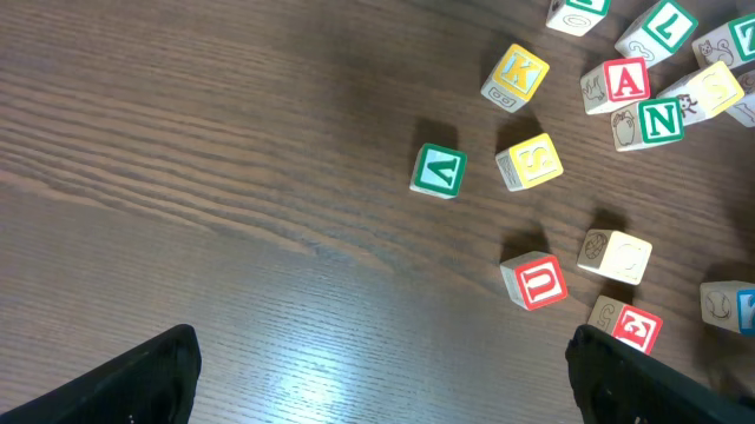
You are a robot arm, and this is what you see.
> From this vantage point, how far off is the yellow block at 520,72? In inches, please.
Its depth is about 10.2 inches.
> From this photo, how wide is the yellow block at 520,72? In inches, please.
Best guess: 1.2 inches.
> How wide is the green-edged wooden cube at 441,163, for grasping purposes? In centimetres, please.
Around 3.2 centimetres across.
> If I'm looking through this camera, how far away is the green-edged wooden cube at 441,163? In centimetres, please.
Estimated at 25.7 centimetres.
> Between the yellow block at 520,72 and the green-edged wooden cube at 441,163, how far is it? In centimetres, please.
~8.3 centimetres
